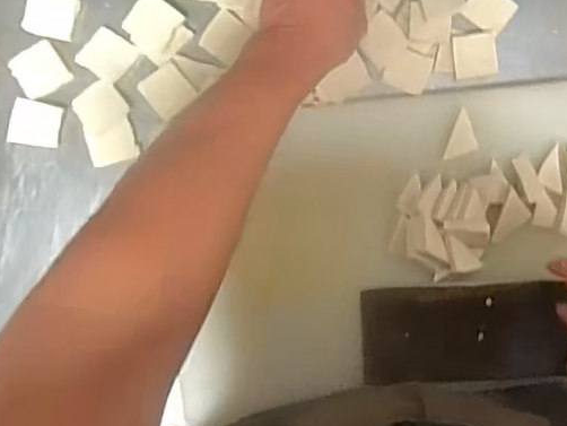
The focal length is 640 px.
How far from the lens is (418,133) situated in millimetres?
597

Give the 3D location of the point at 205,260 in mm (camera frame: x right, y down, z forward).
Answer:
(-41, 26, 389)

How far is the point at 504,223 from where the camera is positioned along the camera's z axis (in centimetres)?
59.4

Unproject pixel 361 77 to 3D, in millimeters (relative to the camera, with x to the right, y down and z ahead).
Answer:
(76, -129, 601)

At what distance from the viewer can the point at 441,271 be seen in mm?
602

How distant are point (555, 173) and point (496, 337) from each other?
0.559 ft

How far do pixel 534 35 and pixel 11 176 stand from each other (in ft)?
1.730

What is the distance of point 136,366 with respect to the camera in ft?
1.090

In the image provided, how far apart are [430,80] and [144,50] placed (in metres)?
0.274

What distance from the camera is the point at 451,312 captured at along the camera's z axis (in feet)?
2.061

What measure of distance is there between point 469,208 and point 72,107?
38.7cm

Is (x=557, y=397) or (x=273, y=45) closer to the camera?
(x=273, y=45)

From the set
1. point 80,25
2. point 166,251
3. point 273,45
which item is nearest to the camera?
point 166,251

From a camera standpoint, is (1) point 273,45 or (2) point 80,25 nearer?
(1) point 273,45

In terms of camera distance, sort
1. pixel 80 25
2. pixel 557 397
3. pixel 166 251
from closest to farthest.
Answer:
pixel 166 251
pixel 557 397
pixel 80 25

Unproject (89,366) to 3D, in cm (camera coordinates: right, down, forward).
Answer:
(-8.2, 6.6, 31.9)

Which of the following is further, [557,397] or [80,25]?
[80,25]

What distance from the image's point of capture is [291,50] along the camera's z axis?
18.42 inches

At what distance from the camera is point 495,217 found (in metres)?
0.595

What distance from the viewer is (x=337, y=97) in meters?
0.608

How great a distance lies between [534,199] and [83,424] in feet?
1.413

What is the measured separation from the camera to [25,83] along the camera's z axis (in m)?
0.660

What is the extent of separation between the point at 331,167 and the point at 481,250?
0.167 metres
